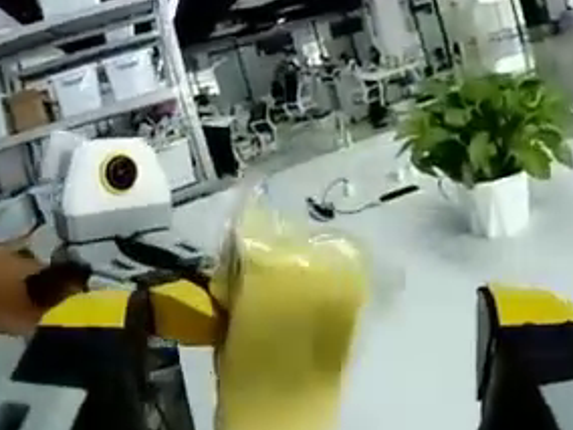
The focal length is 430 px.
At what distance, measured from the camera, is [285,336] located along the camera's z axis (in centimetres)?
12.6

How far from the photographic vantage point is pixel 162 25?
6.508 feet

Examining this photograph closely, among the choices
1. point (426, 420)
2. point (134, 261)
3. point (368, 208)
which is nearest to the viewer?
point (134, 261)

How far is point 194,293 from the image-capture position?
181 mm

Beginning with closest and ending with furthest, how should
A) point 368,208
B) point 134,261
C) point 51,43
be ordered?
point 134,261, point 368,208, point 51,43

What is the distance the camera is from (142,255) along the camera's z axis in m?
0.254

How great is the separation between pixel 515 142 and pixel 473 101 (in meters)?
0.107

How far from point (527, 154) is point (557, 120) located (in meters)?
0.096

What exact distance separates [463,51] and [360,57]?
1388 millimetres

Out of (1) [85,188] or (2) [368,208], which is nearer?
(1) [85,188]

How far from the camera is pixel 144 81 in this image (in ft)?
7.031

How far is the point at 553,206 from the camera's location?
0.780m

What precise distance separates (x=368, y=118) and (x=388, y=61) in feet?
2.585

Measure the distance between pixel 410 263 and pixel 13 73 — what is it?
11.329 feet

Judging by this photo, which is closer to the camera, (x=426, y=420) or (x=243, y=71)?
(x=426, y=420)

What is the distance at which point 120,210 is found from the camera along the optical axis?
255mm

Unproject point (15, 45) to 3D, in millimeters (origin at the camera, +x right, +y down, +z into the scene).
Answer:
(-1645, -889, 2016)

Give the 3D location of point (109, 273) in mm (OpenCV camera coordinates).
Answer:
(-99, 37, 226)

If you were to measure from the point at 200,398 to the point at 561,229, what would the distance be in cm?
69.5

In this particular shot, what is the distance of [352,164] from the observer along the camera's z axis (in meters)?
1.631

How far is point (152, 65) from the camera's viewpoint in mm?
2172

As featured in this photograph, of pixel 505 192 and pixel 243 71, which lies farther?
pixel 243 71

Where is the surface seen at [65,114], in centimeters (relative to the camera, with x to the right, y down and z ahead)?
(-118.6, -47.3, 201.0)
